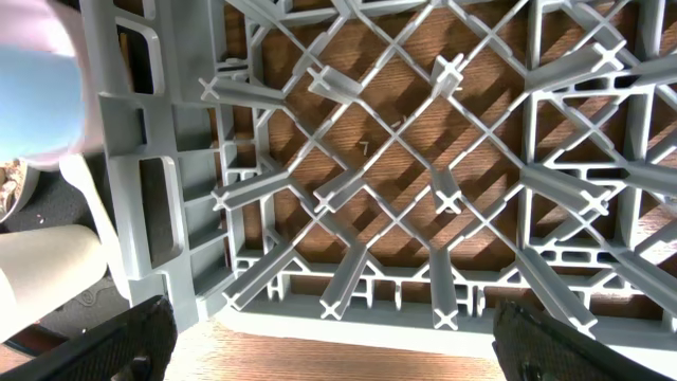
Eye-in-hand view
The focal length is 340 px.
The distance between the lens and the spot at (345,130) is 24.1 cm.
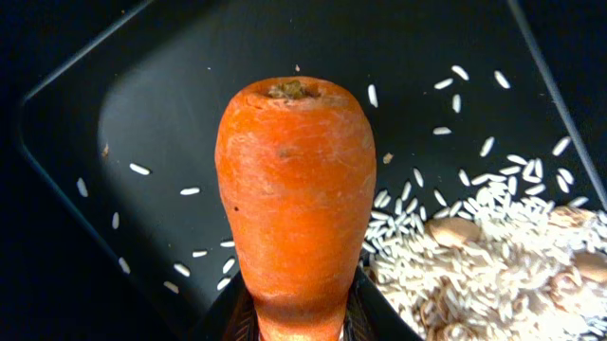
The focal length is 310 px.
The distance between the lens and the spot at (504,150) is 10.7 cm.
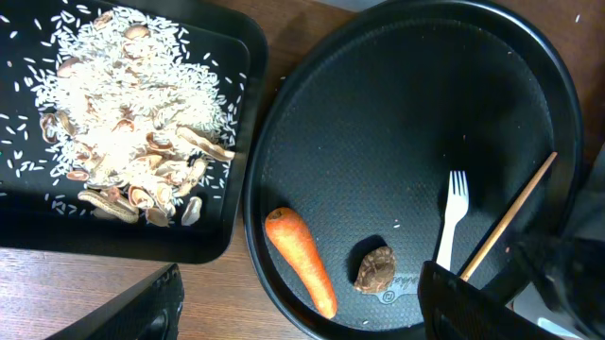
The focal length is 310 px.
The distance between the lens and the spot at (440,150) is 30.8 cm.
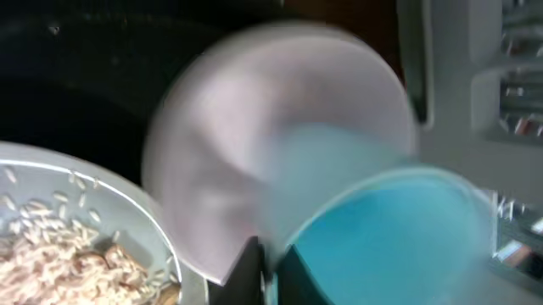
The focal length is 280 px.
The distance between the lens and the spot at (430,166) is 18.9 cm.
